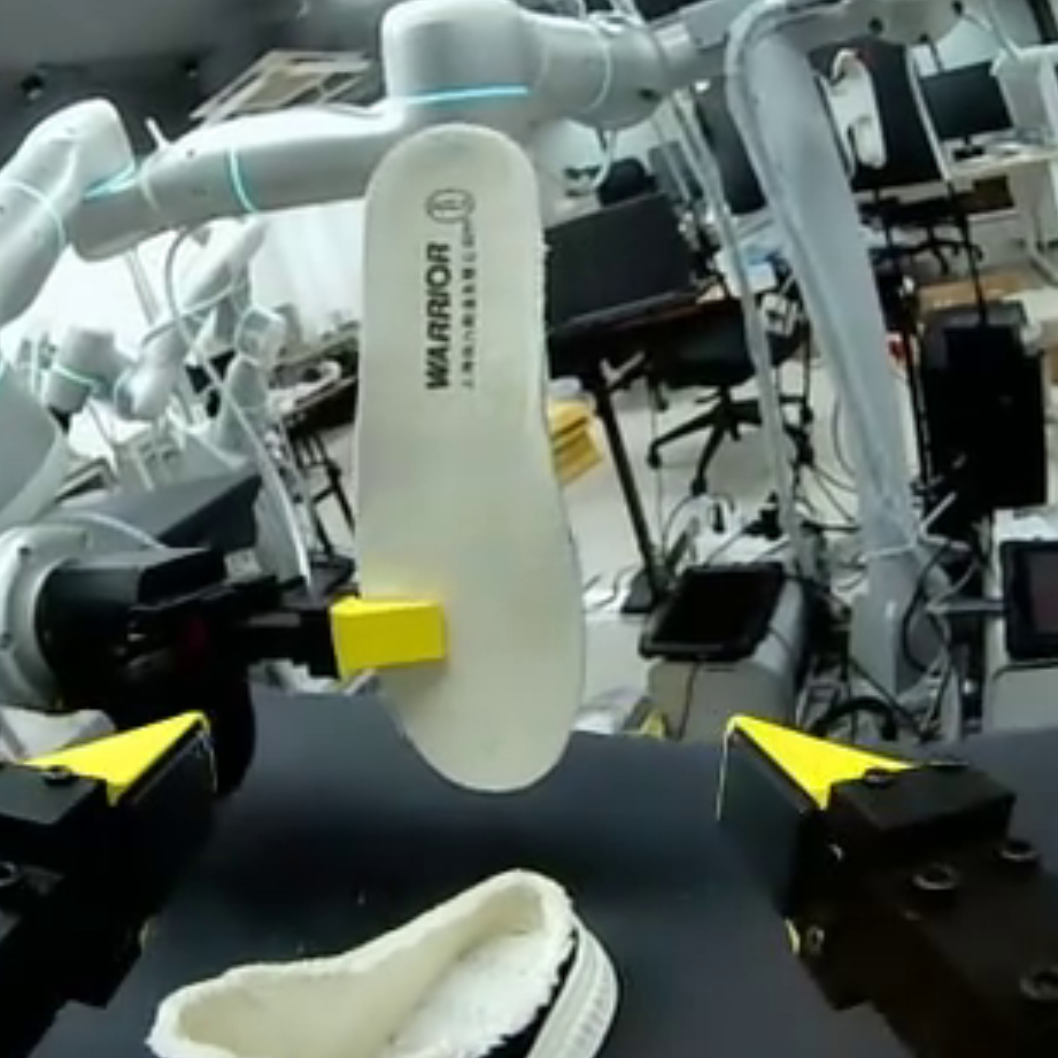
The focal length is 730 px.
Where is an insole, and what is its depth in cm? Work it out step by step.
Location: (460, 497)
Opposite edges: (359, 470), (551, 450)
Apparent span = √((551 - 359)² + (470 - 450)²) = 193 px
True span ≈ 7.1 cm
Depth = focal length × true span / apparent span = 730 × 7.1 / 193 = 26.9 cm
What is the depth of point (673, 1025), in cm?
20.5
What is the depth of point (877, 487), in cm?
95.4
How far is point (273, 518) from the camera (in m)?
2.028
